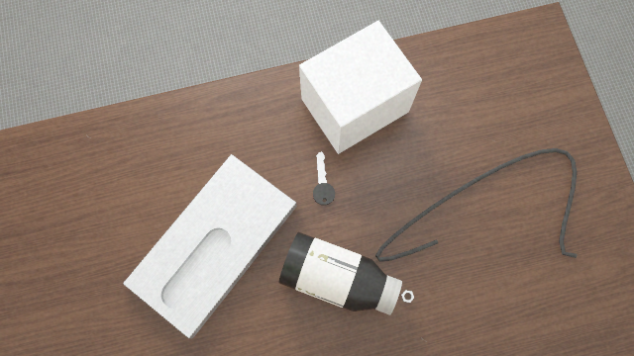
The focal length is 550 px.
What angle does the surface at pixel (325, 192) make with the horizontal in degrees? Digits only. 0
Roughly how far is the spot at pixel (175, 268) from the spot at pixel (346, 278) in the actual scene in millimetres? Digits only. 149
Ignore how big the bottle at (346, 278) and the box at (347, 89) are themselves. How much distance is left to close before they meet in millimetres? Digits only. 85
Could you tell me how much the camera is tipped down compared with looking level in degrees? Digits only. 75
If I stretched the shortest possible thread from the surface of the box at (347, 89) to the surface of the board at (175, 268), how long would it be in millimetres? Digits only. 62
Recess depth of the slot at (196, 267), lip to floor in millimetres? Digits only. 7
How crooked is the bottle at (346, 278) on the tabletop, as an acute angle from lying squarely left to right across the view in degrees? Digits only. 21
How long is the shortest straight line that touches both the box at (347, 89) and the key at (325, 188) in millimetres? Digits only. 12
